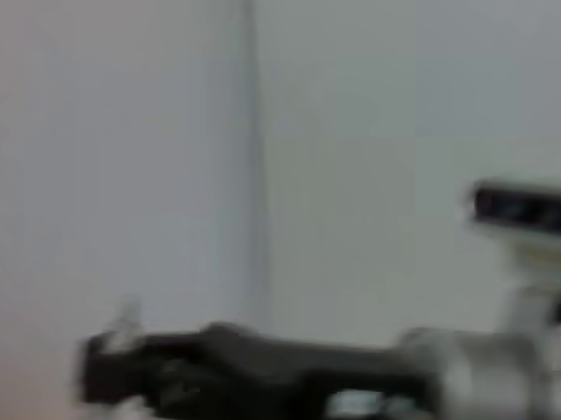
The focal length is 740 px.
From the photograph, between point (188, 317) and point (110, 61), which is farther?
point (188, 317)

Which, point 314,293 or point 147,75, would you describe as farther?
point 314,293

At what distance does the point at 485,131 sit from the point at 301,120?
186 millimetres

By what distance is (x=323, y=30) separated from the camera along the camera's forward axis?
2.434ft

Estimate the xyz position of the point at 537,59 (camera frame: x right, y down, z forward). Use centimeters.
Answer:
(22.1, -13.0, 65.7)

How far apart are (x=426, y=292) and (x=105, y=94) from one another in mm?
373

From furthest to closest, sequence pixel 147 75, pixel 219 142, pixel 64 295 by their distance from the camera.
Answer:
pixel 219 142 → pixel 147 75 → pixel 64 295

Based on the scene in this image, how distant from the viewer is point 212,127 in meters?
0.712

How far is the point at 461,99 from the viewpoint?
69.5 cm

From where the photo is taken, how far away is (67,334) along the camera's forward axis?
1.831ft

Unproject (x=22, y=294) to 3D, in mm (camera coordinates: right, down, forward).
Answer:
(-180, 59, 517)

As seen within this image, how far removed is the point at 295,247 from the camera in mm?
812

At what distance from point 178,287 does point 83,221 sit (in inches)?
5.35

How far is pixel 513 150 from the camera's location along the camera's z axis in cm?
68.3

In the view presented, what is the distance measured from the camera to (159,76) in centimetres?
63.9

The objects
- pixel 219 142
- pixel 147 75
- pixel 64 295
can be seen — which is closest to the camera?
pixel 64 295

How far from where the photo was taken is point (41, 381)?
0.537m

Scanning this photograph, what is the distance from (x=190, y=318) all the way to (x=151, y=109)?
0.656 ft

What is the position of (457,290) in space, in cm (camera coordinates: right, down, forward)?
(17.2, 7.9, 73.7)

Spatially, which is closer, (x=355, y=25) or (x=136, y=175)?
(x=136, y=175)

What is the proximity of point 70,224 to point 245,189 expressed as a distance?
0.814 feet

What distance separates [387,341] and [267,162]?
0.226 metres

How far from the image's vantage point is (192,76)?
2.242ft
